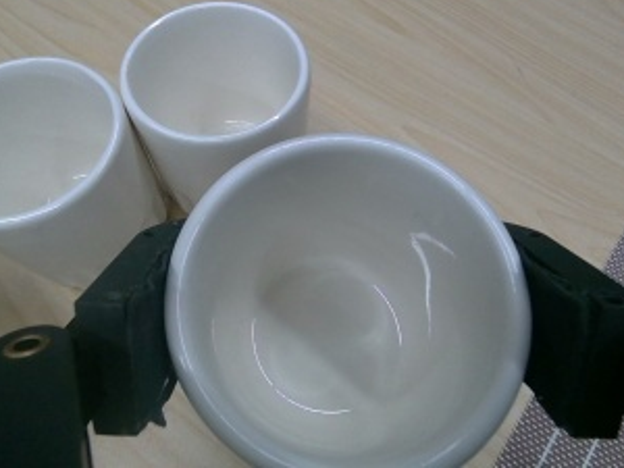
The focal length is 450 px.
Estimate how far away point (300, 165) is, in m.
0.089
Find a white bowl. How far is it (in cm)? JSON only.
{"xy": [348, 317], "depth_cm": 10.4}
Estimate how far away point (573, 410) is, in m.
0.070
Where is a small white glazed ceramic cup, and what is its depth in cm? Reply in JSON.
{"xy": [30, 169], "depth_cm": 17.5}
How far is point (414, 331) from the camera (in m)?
0.096
